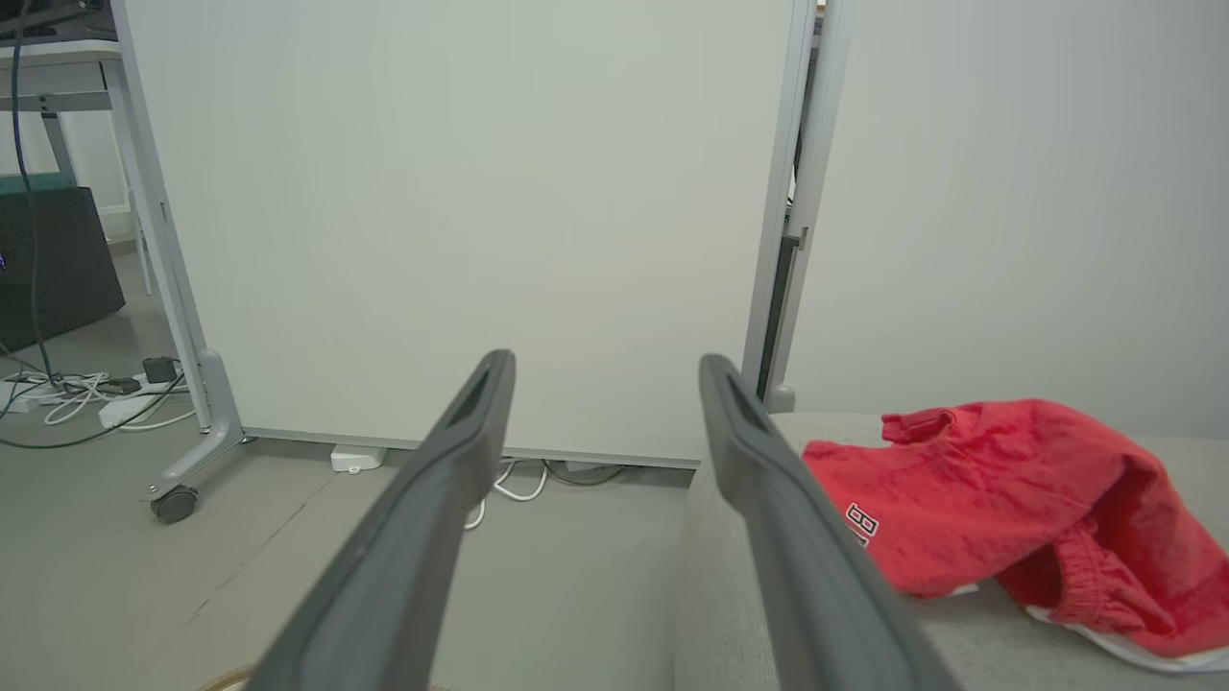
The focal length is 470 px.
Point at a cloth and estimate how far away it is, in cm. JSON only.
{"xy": [1009, 492], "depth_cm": 24.0}
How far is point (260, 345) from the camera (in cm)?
83.8
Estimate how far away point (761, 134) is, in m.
0.641
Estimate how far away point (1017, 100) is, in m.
0.587
